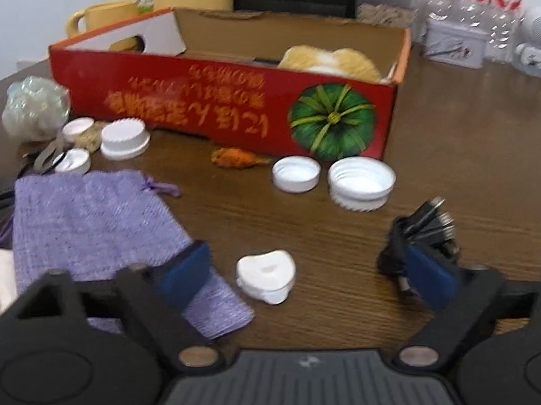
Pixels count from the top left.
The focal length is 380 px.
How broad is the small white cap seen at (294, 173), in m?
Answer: 0.030 m.
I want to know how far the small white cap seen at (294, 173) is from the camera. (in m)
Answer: 0.246 m.
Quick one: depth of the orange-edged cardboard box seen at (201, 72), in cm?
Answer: 25.7 cm.
